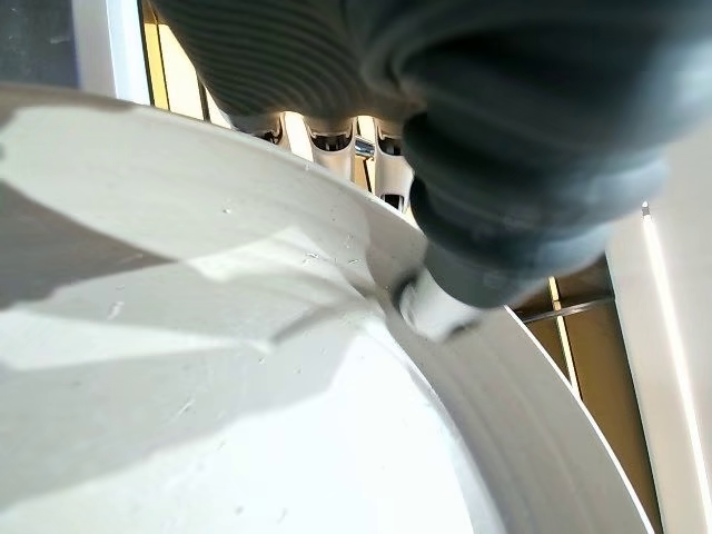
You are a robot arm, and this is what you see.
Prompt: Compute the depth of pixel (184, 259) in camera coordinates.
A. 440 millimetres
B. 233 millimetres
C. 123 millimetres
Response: C

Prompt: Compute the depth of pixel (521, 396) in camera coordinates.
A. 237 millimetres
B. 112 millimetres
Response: B

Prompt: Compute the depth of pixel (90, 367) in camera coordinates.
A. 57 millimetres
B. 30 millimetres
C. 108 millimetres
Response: C

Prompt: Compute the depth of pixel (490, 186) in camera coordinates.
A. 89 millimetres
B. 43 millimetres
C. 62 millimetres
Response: C

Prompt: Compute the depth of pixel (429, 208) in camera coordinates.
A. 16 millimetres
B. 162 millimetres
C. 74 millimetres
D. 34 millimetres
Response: C

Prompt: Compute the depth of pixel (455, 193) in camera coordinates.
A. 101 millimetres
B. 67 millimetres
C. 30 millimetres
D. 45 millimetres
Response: B

